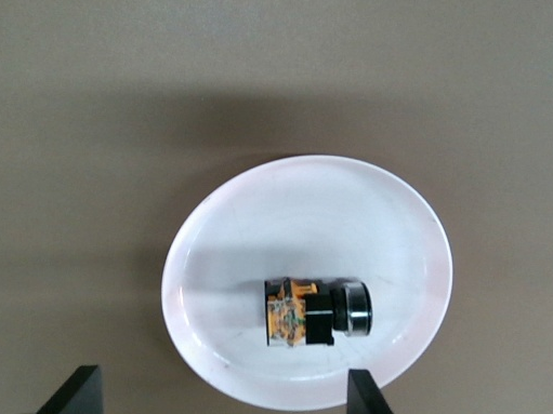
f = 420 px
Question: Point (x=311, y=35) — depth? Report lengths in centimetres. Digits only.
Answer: 23.5

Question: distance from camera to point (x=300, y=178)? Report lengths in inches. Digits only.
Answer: 10.0

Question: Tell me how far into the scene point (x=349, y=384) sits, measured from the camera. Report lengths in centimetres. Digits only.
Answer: 14.2

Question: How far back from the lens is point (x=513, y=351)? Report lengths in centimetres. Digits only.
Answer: 31.9

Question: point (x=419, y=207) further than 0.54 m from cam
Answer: Nope

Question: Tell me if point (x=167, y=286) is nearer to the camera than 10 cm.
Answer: Nope

